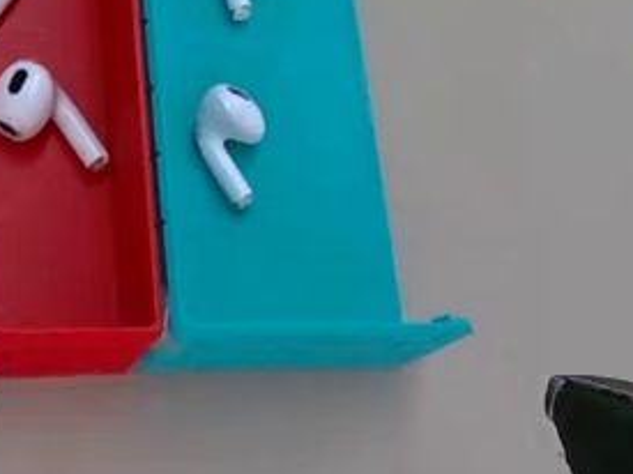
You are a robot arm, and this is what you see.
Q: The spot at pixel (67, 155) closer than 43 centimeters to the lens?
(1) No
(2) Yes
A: 2
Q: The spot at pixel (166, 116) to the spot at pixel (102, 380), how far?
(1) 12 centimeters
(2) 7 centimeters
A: 2
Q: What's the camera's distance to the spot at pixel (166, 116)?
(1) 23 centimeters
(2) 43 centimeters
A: 1
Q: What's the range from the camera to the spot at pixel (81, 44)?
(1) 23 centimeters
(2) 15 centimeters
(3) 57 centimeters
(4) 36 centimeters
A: 1
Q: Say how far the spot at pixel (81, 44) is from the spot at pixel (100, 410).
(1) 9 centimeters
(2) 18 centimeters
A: 1
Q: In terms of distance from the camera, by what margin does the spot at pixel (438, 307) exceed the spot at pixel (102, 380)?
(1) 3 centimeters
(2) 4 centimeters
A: 2
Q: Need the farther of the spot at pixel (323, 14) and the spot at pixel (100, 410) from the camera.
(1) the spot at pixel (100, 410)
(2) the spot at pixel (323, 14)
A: 2
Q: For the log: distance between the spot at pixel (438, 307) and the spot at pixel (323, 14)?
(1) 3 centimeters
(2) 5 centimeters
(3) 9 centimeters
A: 3
